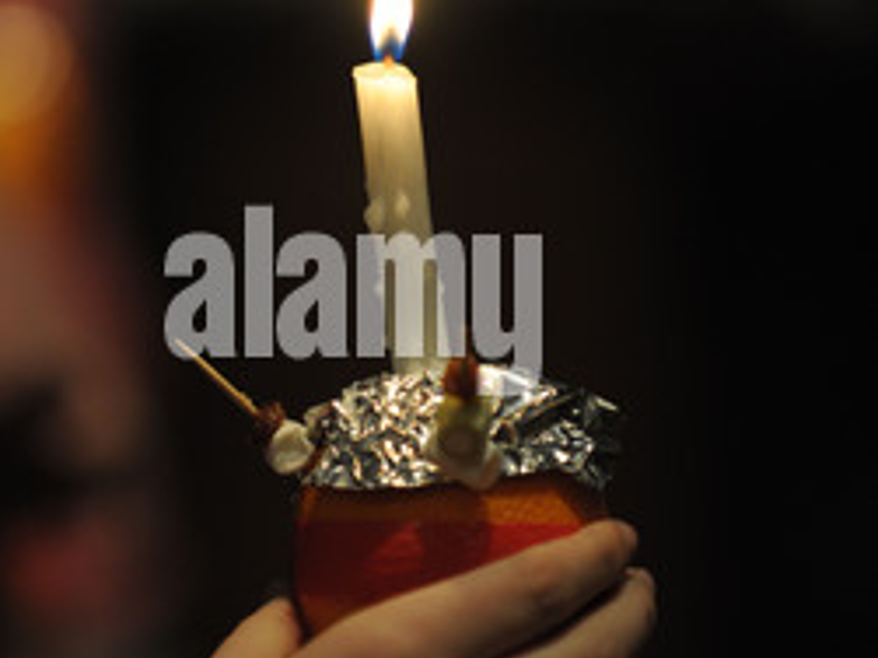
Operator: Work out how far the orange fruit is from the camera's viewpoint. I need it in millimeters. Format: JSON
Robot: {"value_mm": 505}
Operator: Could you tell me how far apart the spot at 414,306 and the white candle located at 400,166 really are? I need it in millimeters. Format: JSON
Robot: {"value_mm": 37}
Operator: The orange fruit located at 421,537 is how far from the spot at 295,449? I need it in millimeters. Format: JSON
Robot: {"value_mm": 42}
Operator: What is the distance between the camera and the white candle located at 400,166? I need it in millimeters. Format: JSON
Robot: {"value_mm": 504}
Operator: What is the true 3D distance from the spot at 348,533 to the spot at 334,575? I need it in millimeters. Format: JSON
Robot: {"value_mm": 10}
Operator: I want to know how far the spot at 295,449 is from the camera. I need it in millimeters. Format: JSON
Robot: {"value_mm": 529}
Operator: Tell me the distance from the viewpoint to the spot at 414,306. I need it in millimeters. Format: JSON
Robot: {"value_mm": 522}
